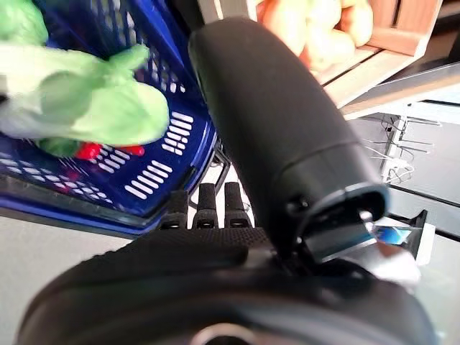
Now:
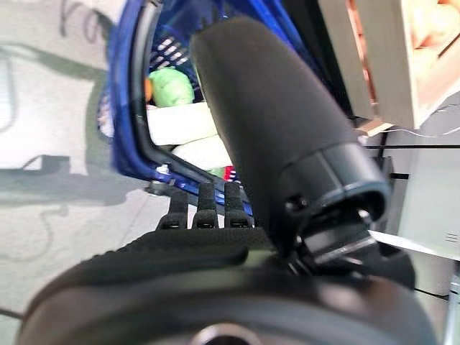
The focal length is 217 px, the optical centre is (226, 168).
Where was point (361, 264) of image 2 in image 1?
on the gripper
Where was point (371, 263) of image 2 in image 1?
on the gripper
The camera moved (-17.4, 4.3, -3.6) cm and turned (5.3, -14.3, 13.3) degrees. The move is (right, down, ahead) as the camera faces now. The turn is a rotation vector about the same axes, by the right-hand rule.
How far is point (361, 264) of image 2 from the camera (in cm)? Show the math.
In image 1: it moves with the camera, so can't triangulate
Depth ≈ 5.2 cm
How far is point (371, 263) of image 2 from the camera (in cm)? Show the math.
In image 1: it moves with the camera, so can't triangulate
Depth ≈ 5.2 cm
